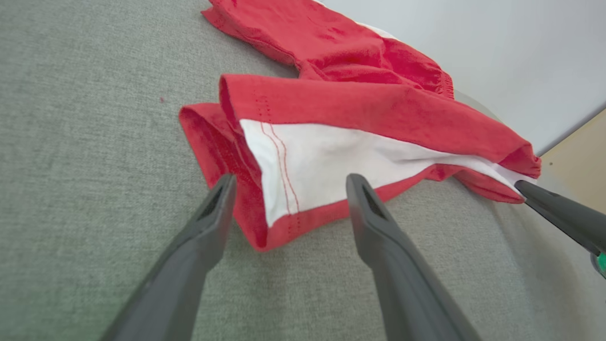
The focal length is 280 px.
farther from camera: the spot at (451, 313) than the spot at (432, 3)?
No
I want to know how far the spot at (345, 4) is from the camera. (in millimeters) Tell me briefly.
Roughly 551 millimeters.
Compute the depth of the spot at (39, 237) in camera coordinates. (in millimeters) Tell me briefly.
83 millimeters.
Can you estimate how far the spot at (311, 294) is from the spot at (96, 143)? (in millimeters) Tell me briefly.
Somewhere around 111 millimeters.
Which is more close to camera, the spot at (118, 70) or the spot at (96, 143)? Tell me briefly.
The spot at (96, 143) is closer to the camera.
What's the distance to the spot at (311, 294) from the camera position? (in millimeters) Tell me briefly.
122 millimeters, roughly.
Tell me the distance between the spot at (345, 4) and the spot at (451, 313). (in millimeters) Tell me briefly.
I'd say 617 millimeters.
